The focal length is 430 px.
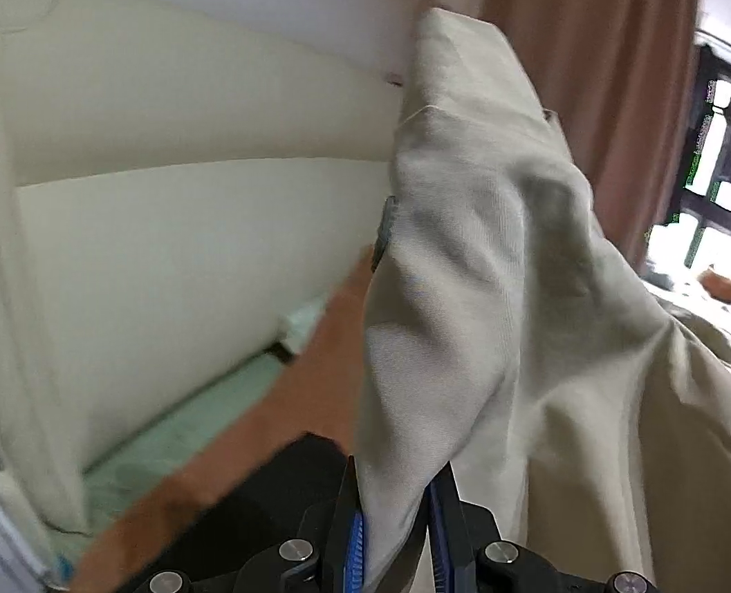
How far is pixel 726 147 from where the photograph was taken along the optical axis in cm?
163.3

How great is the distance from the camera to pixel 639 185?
136.4 centimetres

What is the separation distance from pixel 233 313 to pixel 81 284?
327 mm

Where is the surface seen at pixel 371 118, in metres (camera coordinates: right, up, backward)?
(0.012, 0.535, -1.193)

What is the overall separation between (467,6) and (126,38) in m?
1.23

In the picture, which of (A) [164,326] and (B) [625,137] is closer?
(A) [164,326]

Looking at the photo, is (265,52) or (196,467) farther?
(265,52)

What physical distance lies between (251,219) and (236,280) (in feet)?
0.39

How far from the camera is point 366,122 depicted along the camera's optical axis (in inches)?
45.99

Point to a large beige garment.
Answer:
[496, 265]

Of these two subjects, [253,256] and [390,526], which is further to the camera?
[253,256]

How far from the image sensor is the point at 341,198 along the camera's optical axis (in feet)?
3.58

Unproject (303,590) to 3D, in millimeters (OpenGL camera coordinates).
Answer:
(-12, -54, -64)

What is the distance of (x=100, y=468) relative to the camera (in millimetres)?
486

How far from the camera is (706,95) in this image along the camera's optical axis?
1.40m

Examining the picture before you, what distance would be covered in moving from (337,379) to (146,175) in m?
0.48

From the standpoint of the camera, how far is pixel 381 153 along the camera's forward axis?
1.33 m

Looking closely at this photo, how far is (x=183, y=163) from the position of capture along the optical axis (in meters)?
0.58

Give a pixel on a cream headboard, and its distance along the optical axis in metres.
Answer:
[150, 238], 0.533 metres

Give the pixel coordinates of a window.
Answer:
[709,152]
